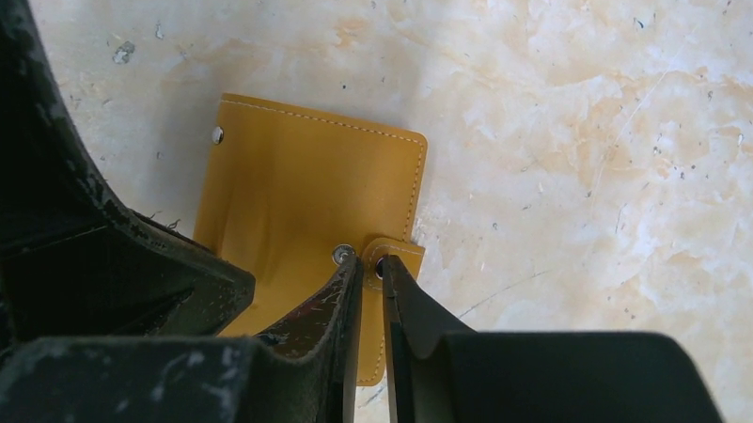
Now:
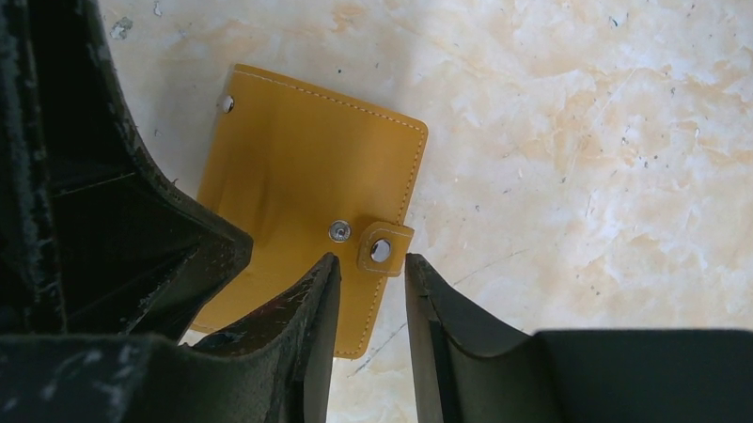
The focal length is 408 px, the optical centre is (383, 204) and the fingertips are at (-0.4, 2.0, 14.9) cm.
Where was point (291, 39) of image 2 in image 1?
[294, 57]
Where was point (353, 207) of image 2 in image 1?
[356, 229]
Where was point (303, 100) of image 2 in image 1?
[294, 123]
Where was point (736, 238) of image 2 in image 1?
out of view
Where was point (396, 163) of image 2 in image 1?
[401, 180]
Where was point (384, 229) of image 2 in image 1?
[388, 245]
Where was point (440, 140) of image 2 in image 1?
[452, 156]
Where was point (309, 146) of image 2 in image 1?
[308, 167]
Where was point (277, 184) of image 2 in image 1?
[280, 210]
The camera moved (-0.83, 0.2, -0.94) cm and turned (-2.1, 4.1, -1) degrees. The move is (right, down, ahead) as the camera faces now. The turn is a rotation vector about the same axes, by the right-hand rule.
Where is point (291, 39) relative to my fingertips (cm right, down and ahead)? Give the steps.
Same point in image 1: (294, 57)
Lens distortion: small
Corrected for the turn = (294, 57) rotated by (2.1, -4.1, 1) degrees = (264, 35)
Parallax in x = 264 − 291 = -27 px
Pixels from centre = 264 − 383 = -119 px
Depth = (focal length × move right − pixels from centre × move ahead) ÷ parallax = (408 × (-0.83) − (-119) × (-0.94)) ÷ (-27) = (-338.64 − 111.86) ÷ (-27) = -450.5 ÷ (-27) = 16.7 cm
Right of the camera = (x − centre x) × depth ÷ focal length = (291 − 383) × 16.7 ÷ 408 = -3.8 cm
Down from the camera = (y − centre y) × depth ÷ focal length = (39 − 204) × 16.7 ÷ 408 = -6.8 cm
Offset = (right, down, depth) − fingertips = (-3.8, -6.8, 16.7) − (-0.4, 2.0, 14.9) = (-3.4, -8.8, 1.8) cm
Between the fingers? no
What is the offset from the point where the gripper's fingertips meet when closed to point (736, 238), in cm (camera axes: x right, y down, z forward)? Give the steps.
Same point in image 1: out of view, so can't triangulate
Depth by eye ≈ 24.9 cm
Right of the camera ≈ 21.9 cm
Down from the camera ≈ 2.1 cm
Offset = (right, down, depth) − fingertips = (21.9, 2.1, 24.9) − (-0.4, 2.0, 14.9) = (22.3, 0.1, 10.0) cm
Between the fingers? no
